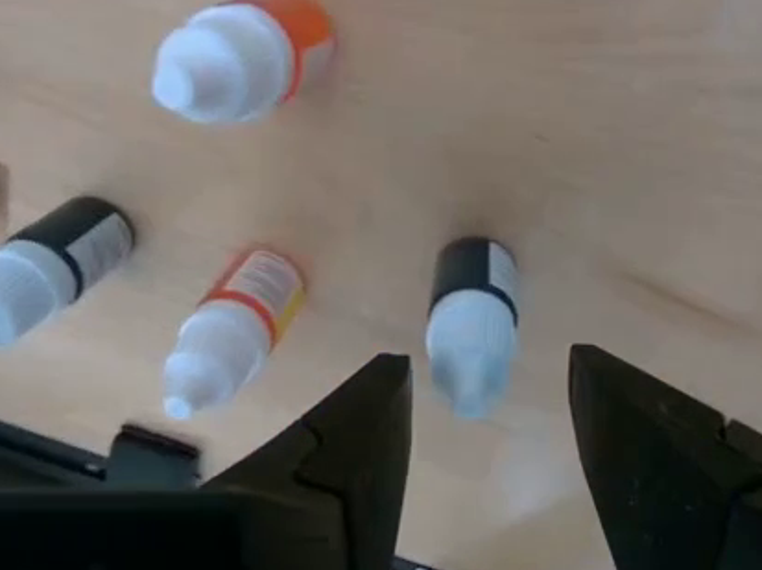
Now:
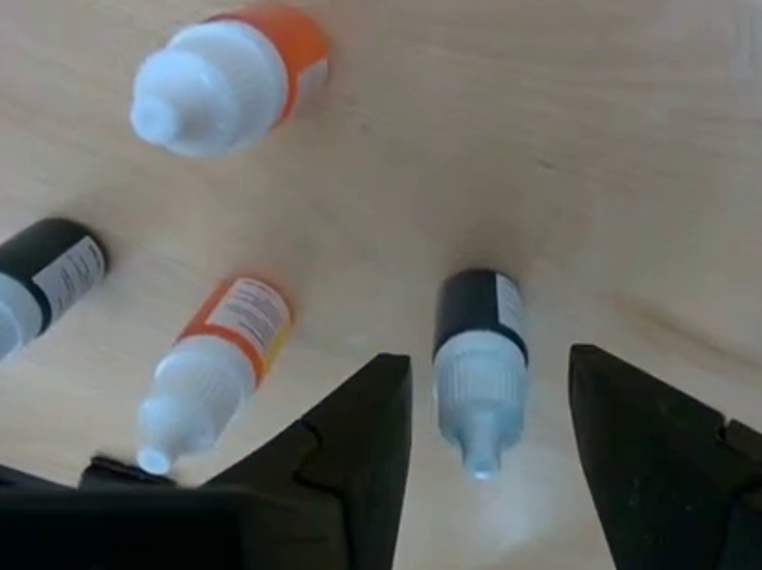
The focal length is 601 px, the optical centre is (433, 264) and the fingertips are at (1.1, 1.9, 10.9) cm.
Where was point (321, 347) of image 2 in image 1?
[331, 315]
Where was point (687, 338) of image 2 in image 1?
[676, 301]
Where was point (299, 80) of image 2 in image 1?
[305, 58]
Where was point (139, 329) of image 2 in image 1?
[163, 299]
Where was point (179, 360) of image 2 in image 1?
[201, 321]
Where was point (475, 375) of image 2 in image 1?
[464, 327]
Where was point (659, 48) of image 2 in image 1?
[643, 24]
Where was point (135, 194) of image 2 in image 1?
[158, 173]
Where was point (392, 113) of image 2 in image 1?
[392, 91]
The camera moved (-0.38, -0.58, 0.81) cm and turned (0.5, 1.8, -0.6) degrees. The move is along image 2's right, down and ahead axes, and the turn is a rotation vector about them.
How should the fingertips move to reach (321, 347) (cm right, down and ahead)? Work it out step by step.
Same point in image 1: (331, 315)
Lens distortion: small
Without the rotation = (331, 315) rotated by (-0.5, -1.8, 0.6) degrees = (311, 319)
Parallax in y = 319 - 347 = -28 px
Pixels from centre = 319 - 264 = 55 px
Depth = (focal length * move down - pixels from centre * move ahead) / parallax = (601 * (-0.58) - 55 * 0.81) / (-28) = (-348.58 - 44.55) / (-28) = -393.13 / (-28) = 14.0 cm
Right of the camera = (x - centre x) * depth / focal length = (321 - 433) * 14.0 / 601 = -2.6 cm
Down from the camera = (y - centre y) * depth / focal length = (347 - 264) * 14.0 / 601 = 1.9 cm
Offset = (right, down, depth) - fingertips = (-2.6, 1.9, 14.0) - (1.1, 1.9, 10.9) = (-3.7, 0.0, 3.1) cm
Would closing now pinch that exact spot? no
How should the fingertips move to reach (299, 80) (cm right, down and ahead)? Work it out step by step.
Same point in image 1: (305, 58)
Lens distortion: small
Without the rotation = (305, 58) rotated by (-0.5, -1.8, 0.6) degrees = (288, 61)
Parallax in y = 61 - 80 = -19 px
Pixels from centre = 61 - 264 = -203 px
Depth = (focal length * move down - pixels from centre * move ahead) / parallax = (601 * (-0.58) - (-203) * 0.81) / (-19) = (-348.58 - (-164.43)) / (-19) = -184.15 / (-19) = 9.7 cm
Right of the camera = (x - centre x) * depth / focal length = (299 - 433) * 9.7 / 601 = -2.2 cm
Down from the camera = (y - centre y) * depth / focal length = (80 - 264) * 9.7 / 601 = -3.0 cm
Offset = (right, down, depth) - fingertips = (-2.2, -3.0, 9.7) - (1.1, 1.9, 10.9) = (-3.3, -4.9, -1.2) cm
Would closing now pinch that exact spot? no
